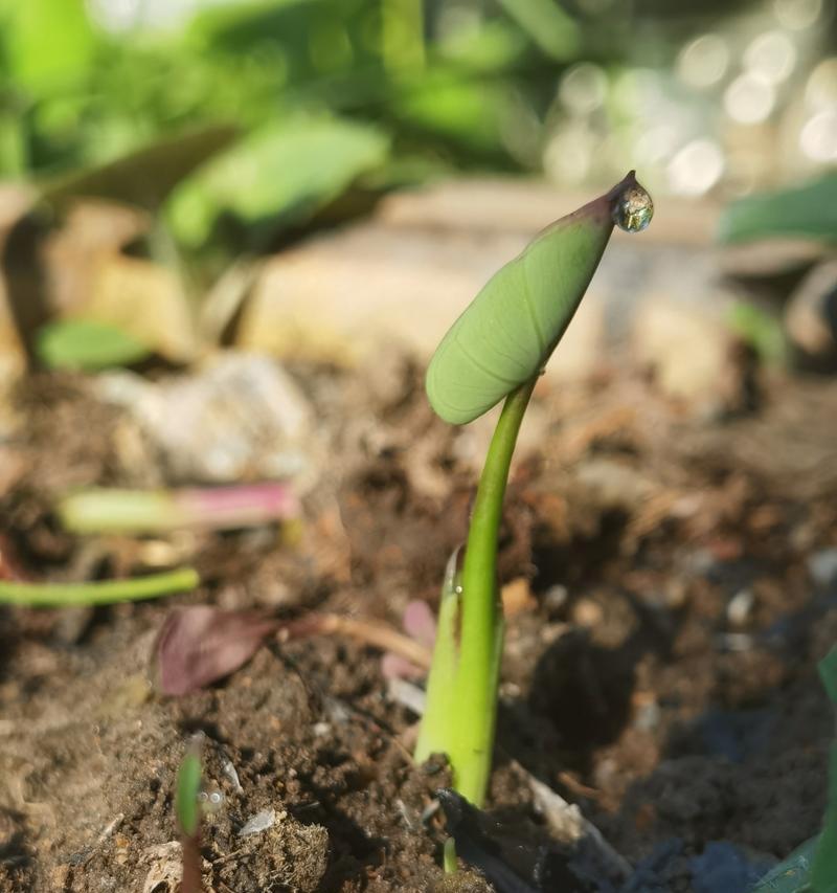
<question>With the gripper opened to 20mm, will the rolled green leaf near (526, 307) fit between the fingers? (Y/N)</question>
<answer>Y</answer>
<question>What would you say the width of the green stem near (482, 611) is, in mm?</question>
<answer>4</answer>
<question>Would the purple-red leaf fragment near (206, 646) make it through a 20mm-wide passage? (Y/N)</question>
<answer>Y</answer>
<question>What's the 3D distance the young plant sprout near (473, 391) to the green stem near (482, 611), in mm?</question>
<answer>26</answer>
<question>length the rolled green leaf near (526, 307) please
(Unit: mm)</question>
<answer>27</answer>
